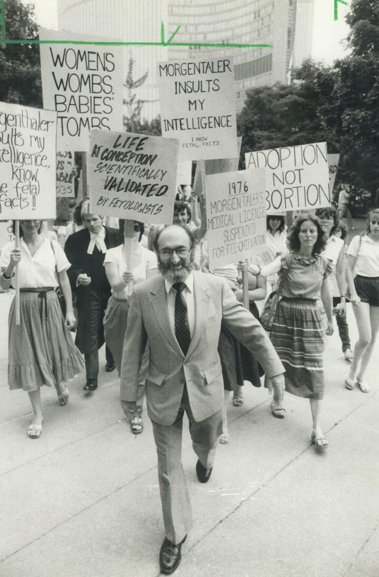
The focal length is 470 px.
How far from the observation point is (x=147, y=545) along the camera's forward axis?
2711mm

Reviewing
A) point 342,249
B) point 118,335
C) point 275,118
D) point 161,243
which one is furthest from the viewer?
point 275,118

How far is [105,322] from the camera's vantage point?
4.47 meters

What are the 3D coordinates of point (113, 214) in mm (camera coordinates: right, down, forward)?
(-555, -543, 3477)

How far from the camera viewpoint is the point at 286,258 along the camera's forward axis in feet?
13.0

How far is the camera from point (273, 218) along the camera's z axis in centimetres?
603

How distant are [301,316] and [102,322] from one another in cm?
222

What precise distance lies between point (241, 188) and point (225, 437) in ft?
6.68

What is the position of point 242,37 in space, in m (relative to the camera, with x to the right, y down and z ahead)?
(0.38, -1.80, 3.40)

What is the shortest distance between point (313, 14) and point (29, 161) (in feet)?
7.70

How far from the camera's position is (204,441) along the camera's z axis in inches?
113

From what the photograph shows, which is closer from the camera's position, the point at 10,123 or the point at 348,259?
the point at 10,123

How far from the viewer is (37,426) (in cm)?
398

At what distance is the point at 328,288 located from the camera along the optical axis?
13.3 ft

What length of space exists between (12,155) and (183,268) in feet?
6.70

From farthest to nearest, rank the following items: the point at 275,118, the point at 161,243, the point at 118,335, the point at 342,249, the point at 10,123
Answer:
1. the point at 275,118
2. the point at 342,249
3. the point at 118,335
4. the point at 10,123
5. the point at 161,243

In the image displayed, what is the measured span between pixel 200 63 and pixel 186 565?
3.81 m

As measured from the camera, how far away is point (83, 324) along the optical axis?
4875 mm

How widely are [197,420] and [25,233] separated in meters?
2.31

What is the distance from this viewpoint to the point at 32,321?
402cm

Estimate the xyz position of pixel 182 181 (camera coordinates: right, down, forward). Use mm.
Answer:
(-93, -1381, 6137)

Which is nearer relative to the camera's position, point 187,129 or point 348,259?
point 187,129
